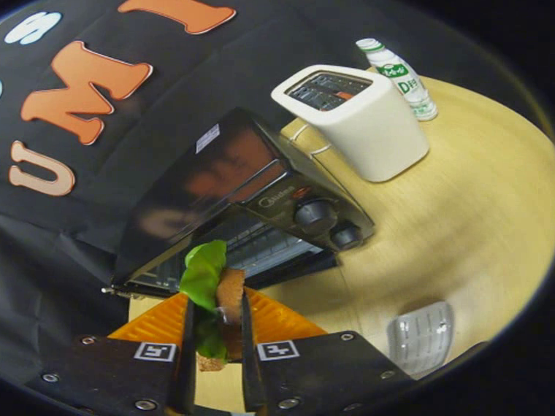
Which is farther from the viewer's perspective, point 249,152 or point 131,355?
point 249,152

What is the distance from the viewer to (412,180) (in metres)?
0.286

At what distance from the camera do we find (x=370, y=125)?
0.774ft

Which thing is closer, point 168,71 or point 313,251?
point 313,251

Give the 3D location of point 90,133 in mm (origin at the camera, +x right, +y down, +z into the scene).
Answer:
(-508, -250, 491)

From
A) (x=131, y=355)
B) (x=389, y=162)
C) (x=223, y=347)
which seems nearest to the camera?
(x=131, y=355)

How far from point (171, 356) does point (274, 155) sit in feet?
0.566

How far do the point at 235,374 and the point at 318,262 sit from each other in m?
0.256

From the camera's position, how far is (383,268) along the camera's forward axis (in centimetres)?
26.5

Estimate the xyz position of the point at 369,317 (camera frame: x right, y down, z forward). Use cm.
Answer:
(11.9, 14.4, 24.3)

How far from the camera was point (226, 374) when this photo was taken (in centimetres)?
31.0

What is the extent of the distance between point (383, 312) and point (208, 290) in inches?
8.58

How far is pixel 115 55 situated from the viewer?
13.68 inches

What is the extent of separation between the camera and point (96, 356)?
0.157ft

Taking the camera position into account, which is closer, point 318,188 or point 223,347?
point 223,347

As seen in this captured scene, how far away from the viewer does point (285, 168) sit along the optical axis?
174 mm

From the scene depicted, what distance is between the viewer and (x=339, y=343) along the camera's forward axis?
76 millimetres

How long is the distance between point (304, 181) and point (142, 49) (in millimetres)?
537

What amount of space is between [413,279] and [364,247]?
0.285 feet

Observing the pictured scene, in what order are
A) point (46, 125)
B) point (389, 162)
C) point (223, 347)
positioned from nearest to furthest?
point (223, 347), point (389, 162), point (46, 125)

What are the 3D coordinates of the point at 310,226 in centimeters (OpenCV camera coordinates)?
(2.9, 1.8, 20.2)

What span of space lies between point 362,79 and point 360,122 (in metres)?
0.074

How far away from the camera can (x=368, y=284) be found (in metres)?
0.268
